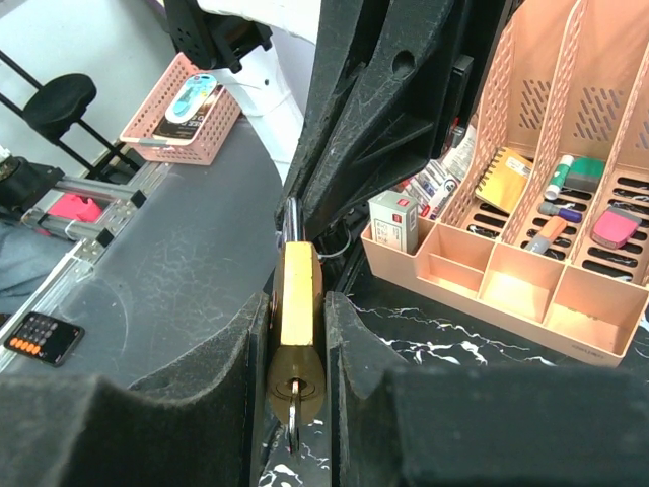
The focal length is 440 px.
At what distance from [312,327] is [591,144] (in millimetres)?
678

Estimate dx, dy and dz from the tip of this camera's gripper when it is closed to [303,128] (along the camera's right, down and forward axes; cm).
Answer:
(0.0, -6.7, 3.4)

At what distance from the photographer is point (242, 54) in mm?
461

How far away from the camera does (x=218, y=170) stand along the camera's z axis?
0.918 metres

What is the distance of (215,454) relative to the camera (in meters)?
0.065

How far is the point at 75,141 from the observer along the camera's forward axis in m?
2.187

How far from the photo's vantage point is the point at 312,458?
519mm

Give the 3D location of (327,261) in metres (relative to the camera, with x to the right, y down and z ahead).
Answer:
(0.004, 0.028, 0.690)

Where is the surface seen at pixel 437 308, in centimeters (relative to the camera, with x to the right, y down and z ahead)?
(15.3, 8.9, 59.7)

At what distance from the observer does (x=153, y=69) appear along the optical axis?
2573 millimetres

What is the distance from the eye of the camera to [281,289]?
132 millimetres

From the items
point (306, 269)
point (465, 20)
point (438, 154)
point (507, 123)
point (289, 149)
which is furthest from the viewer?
point (507, 123)

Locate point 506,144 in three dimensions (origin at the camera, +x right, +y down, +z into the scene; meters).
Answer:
(0.297, -0.161, 0.718)

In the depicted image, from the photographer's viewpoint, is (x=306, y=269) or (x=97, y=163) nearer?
(x=306, y=269)

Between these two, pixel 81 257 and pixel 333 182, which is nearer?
pixel 333 182

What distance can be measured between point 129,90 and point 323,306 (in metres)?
2.717

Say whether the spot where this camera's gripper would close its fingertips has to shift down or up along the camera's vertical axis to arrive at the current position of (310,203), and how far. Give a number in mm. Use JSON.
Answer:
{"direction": "up", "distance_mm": 35}

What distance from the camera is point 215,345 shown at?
95mm

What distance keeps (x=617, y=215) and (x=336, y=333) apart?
0.625m

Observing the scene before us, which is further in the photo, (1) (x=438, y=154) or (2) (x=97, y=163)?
(2) (x=97, y=163)

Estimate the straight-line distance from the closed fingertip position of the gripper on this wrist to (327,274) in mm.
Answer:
530

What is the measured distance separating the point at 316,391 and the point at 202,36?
1.353ft

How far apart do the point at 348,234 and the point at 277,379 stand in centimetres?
57.5

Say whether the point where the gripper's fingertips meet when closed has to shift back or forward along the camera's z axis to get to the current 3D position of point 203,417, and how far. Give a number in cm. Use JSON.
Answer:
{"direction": "back", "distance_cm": 9.0}

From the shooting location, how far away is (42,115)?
5.503ft

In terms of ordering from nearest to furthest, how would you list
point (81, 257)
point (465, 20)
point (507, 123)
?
1. point (465, 20)
2. point (507, 123)
3. point (81, 257)

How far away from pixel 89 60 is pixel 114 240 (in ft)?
5.991
